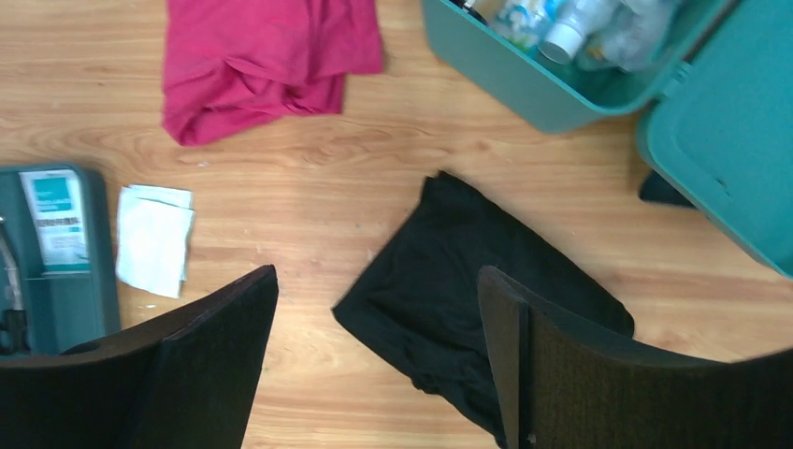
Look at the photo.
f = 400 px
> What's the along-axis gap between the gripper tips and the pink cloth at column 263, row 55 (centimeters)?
Around 23.9 cm forward.
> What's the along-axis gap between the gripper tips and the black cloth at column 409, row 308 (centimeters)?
Around 8.0 cm forward.
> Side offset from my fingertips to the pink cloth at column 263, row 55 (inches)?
Best guess: 4.0 in left.
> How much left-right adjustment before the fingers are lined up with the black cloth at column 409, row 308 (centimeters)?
It comes to 1.9 cm right.
